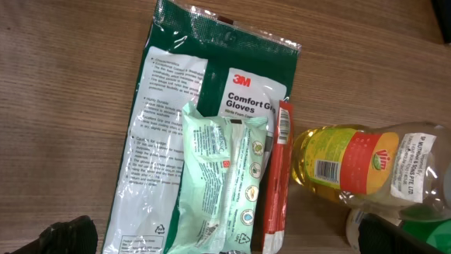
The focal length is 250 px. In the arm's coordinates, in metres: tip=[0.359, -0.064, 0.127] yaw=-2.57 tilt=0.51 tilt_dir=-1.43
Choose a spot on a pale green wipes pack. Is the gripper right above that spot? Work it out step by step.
Pale green wipes pack: pixel (224, 140)
Where the gripper would land: (196, 184)
Gap right in the image: about 0.021 m
Gap up in the image: about 0.034 m
Image right, in the arm's axes = (cos(yaw), sin(yaw)) = (cos(-2.57), sin(-2.57)) = (-0.841, -0.541)
Image up, in the arm's axes = (-sin(yaw), cos(yaw)) = (0.541, -0.841)
Move = gap right * image right + gap up * image up = 0.021 * (-0.841, -0.541) + 0.034 * (0.541, -0.841) = (0.001, -0.040) m
Target = tip + move = (0.359, -0.064) + (0.001, -0.040) = (0.360, -0.104) m
Length of the move = sqrt(0.001^2 + (-0.040)^2) = 0.040 m
Lined up (within 0.02 m)? 0.040 >= 0.02, so no
